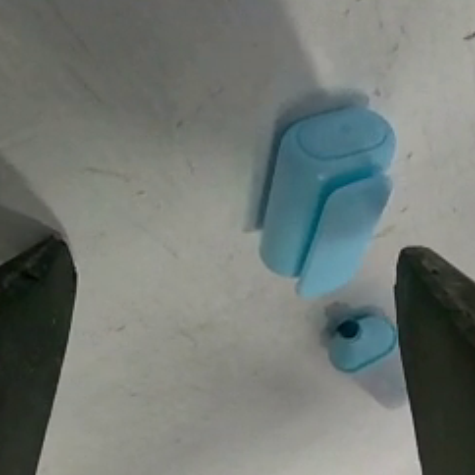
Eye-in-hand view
Let's figure out how wide the light blue highlighter seen at column 332, row 185 is. Answer in mm. Answer: Around 23 millimetres.
